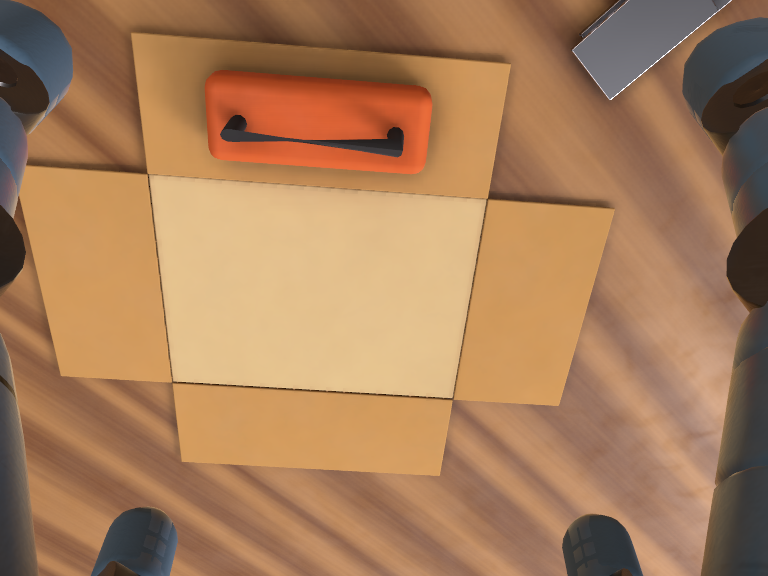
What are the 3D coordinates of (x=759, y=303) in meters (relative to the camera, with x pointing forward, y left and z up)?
(0.062, -0.037, -0.002)

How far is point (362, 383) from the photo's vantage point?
483 mm

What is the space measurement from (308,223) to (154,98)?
0.12m

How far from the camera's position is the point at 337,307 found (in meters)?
0.45

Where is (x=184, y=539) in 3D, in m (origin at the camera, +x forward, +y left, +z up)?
(0.580, 0.187, -0.235)

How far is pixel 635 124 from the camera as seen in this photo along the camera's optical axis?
0.39 m

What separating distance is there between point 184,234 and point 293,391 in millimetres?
149

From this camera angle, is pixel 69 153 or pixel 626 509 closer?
pixel 69 153

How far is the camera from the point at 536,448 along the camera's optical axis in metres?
0.52

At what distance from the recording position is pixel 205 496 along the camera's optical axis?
1.806ft

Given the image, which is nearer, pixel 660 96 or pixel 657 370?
pixel 660 96

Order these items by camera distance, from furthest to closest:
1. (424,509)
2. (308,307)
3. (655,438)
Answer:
(424,509) → (655,438) → (308,307)

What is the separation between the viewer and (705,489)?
547 millimetres

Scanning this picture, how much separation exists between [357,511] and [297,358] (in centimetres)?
17.9

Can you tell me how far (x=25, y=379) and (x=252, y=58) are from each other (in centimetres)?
31.5

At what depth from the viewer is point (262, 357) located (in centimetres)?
47.0

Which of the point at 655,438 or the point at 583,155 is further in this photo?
the point at 655,438

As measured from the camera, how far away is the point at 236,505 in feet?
1.83

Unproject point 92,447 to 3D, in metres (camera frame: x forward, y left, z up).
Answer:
(0.521, 0.245, -0.134)

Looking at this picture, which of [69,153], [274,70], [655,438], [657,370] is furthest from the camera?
[655,438]

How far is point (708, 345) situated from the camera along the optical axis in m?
0.47

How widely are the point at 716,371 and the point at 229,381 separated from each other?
0.38 m

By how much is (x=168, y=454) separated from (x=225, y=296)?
0.17 meters
